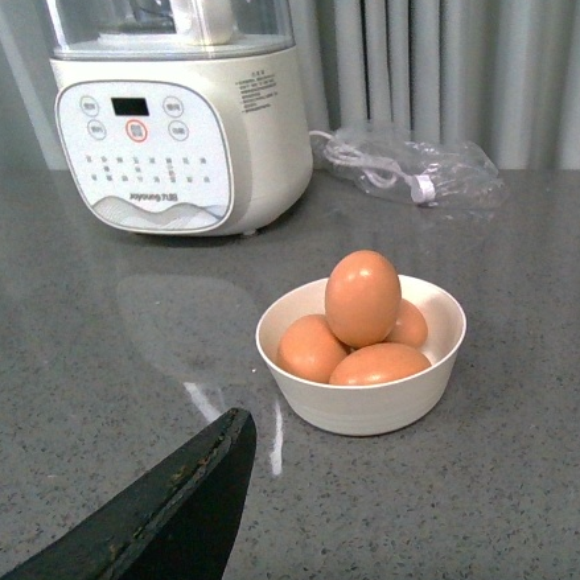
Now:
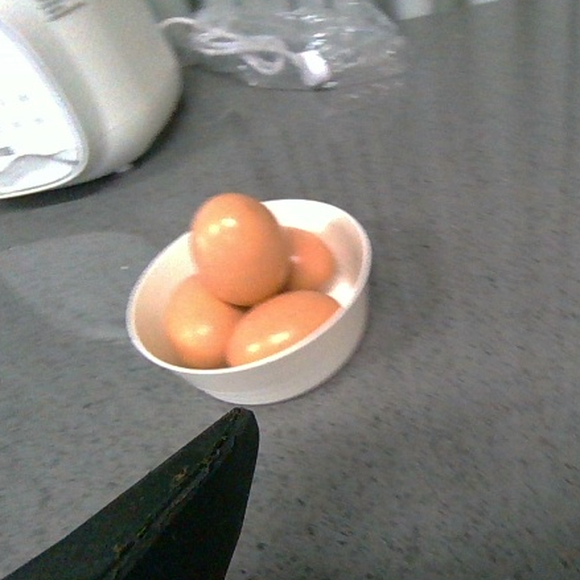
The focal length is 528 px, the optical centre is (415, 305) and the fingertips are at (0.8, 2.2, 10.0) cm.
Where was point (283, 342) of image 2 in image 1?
[377, 379]
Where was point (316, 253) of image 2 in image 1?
[415, 321]
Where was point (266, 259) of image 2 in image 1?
[383, 311]
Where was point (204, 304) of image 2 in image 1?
[319, 335]
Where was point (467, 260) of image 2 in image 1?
[538, 360]
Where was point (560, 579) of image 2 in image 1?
out of view
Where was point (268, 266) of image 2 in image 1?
[383, 317]
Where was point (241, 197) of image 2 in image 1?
[379, 257]
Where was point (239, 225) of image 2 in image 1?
[372, 277]
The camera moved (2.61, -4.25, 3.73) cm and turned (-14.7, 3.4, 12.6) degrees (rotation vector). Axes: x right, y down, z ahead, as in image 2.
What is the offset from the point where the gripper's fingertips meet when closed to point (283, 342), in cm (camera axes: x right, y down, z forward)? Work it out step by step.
Match in image 1: (377, 379)
Lens distortion: small
With the camera's turn undone = (377, 379) rotated by (14.7, -3.4, -12.6) degrees = (348, 254)
Shift in y = 254 − 342 = -88 px
Pixels from centre = 254 − 305 = -51 px
Depth = (focal length × move down − pixels from centre × move ahead) / shift = (528 × (-4.25) − (-51) × 3.73) / (-88) = (-2244 − (-190.23)) / (-88) = -2053.77 / (-88) = 23.3 cm
Right of the camera = (x − centre x) × depth / focal length = (283 − 415) × 23.3 / 528 = -5.8 cm
Down from the camera = (y − centre y) × depth / focal length = (342 − 305) × 23.3 / 528 = 1.6 cm
From the fingertips = (right, down, depth) − fingertips = (-5.8, 1.6, 23.3) − (0.8, 2.2, 10.0) = (-6.6, -0.6, 13.3) cm
Between the fingers? no
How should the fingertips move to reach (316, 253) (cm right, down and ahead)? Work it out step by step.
Match in image 1: (415, 321)
Lens distortion: small
With the camera's turn undone = (415, 321) rotated by (14.7, -3.4, -12.6) degrees = (372, 188)
Shift in y = 188 − 253 = -65 px
Pixels from centre = 188 − 305 = -117 px
Depth = (focal length × move down − pixels from centre × move ahead) / shift = (528 × (-4.25) − (-117) × 3.73) / (-65) = (-2244 − (-436.41)) / (-65) = -1807.59 / (-65) = 27.8 cm
Right of the camera = (x − centre x) × depth / focal length = (316 − 415) × 27.8 / 528 = -5.2 cm
Down from the camera = (y − centre y) × depth / focal length = (253 − 305) × 27.8 / 528 = -2.7 cm
From the fingertips = (right, down, depth) − fingertips = (-5.2, -2.7, 27.8) − (0.8, 2.2, 10.0) = (-6.0, -4.9, 17.8) cm
Between the fingers? no
